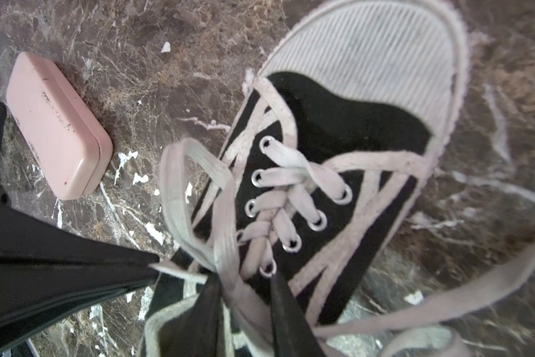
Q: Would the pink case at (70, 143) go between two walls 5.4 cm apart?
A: nope
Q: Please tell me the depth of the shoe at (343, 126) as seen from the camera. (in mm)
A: approximately 99 mm
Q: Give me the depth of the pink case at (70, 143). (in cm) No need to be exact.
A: approximately 21 cm
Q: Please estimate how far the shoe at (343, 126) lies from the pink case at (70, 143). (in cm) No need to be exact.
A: approximately 23 cm
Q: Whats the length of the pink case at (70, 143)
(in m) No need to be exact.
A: approximately 0.16 m
